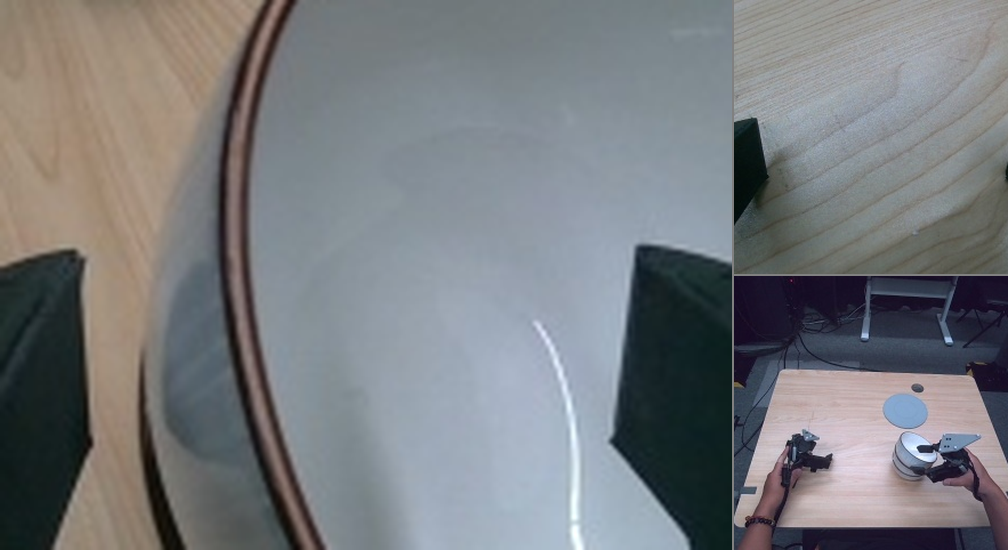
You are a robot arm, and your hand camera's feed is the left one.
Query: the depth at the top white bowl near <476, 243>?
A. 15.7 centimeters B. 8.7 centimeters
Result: A. 15.7 centimeters
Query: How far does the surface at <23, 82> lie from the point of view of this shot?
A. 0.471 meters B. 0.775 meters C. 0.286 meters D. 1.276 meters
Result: C. 0.286 meters
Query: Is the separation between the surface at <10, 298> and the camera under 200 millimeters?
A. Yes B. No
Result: A. Yes
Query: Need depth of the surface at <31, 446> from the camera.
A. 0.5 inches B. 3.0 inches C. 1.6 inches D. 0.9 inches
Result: B. 3.0 inches
